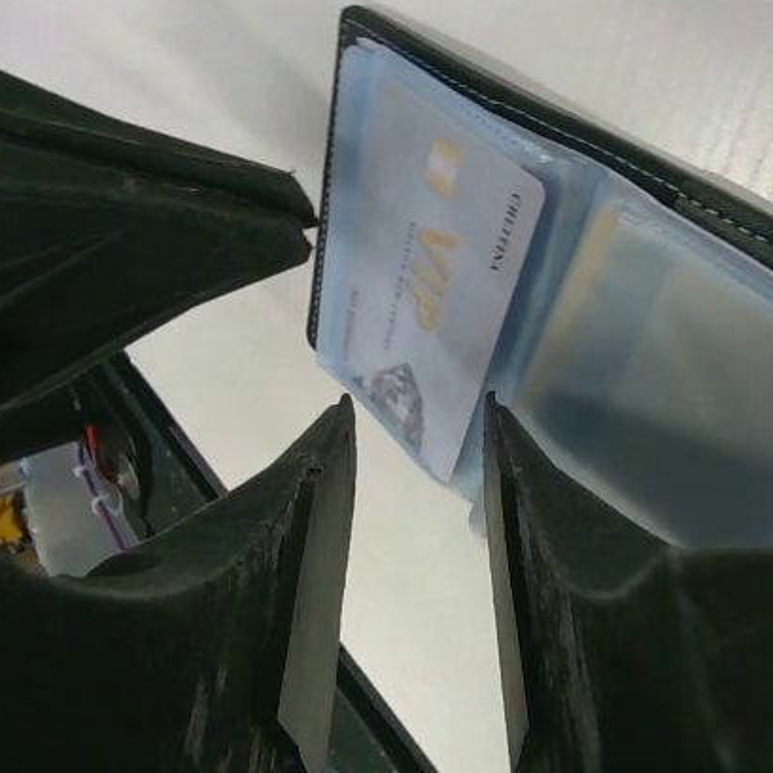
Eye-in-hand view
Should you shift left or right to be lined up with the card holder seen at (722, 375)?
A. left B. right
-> B. right
